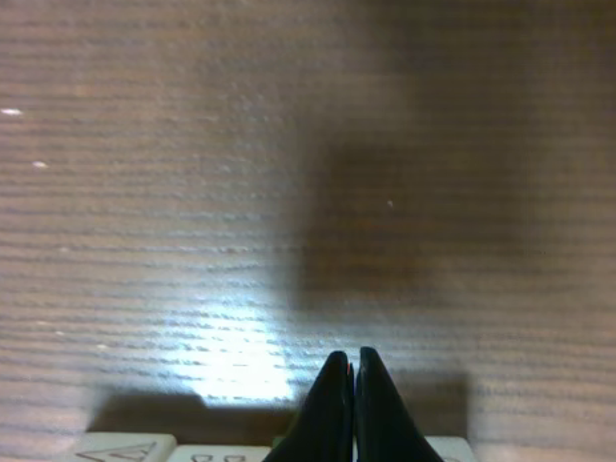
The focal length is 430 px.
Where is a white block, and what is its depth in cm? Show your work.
Position in the image: (124, 444)
Opposite edges: (68, 451), (172, 451)
Apparent size = 172 - 68 = 104 px
True size: about 3.2 cm
Distance from the camera = focal length * true size / apparent size = 430 * 3.2 / 104 = 13.2 cm
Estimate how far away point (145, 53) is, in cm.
12.8
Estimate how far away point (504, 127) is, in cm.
12.7
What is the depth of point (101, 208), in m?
0.130
